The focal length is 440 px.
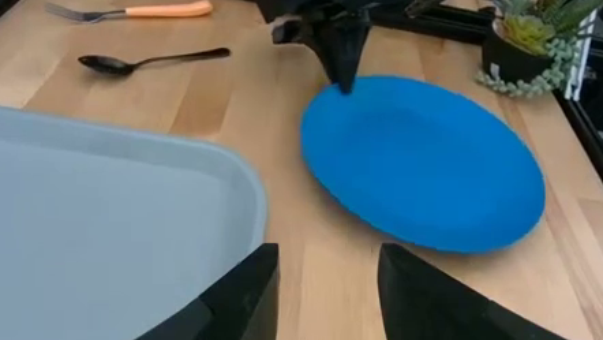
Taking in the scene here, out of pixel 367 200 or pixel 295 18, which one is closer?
pixel 367 200

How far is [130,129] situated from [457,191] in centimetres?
32.2

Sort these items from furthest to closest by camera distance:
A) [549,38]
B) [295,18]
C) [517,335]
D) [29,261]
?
[549,38]
[295,18]
[29,261]
[517,335]

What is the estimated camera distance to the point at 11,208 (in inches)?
13.38

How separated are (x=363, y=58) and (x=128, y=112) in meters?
0.32

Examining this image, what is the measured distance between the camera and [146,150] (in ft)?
1.29

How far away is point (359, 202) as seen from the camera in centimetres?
40.1

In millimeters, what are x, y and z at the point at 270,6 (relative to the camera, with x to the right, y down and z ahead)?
(-32, -169, 461)

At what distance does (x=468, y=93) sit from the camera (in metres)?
0.60

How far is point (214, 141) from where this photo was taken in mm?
440

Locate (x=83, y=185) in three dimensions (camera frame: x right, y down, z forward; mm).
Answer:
(-186, 13, 369)

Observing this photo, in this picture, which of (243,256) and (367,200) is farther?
(367,200)

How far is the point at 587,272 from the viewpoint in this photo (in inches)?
16.07

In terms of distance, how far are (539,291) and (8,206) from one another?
447 millimetres

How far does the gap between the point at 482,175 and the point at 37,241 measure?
41.9 cm

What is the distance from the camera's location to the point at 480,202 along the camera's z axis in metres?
0.44

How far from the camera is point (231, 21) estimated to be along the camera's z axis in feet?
2.03

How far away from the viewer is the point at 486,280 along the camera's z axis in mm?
379

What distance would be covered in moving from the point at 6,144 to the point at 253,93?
250mm

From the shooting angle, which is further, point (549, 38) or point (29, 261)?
point (549, 38)

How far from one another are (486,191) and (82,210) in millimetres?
379

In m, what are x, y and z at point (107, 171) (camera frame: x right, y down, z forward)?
(-0.172, 0.001, 0.384)

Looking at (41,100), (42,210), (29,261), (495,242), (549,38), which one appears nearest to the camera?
(29,261)
